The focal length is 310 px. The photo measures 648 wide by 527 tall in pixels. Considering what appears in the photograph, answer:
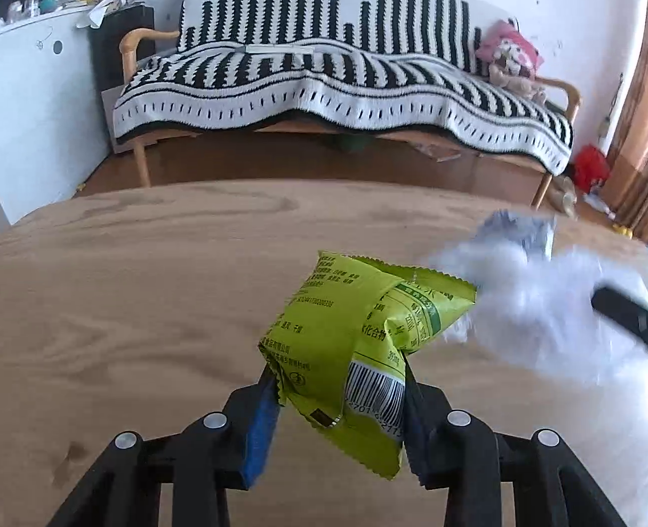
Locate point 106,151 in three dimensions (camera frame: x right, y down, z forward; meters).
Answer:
(-1.172, -0.625, 1.285)

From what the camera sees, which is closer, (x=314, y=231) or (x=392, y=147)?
(x=314, y=231)

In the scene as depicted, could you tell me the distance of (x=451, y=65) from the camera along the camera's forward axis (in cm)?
111.1

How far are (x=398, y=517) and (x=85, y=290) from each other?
27.9 cm

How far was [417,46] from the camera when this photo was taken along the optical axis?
1.077 metres

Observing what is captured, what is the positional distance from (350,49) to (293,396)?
1354mm

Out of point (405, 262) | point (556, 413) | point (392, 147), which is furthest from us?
point (392, 147)

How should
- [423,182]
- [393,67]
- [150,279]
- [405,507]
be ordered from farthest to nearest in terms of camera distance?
[423,182]
[393,67]
[150,279]
[405,507]

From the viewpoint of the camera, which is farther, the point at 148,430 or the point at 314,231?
the point at 314,231

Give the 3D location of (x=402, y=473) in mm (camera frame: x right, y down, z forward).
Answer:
(43, 115, 137)

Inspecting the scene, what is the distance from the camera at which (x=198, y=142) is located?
54.02 inches

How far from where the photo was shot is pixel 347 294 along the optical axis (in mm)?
101

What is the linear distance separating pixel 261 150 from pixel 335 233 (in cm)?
120.4

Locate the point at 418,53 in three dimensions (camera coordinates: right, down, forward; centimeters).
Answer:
(40.6, -94.1, 109.0)

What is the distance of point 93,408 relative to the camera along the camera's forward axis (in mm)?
140

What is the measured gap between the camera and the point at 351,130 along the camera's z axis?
859mm

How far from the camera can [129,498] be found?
4.3cm

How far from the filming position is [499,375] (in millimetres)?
181

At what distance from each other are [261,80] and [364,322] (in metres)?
0.869

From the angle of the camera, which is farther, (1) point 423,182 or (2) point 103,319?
(1) point 423,182

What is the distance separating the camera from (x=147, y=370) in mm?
166

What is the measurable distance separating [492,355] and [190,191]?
1.052ft

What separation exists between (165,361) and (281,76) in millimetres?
825
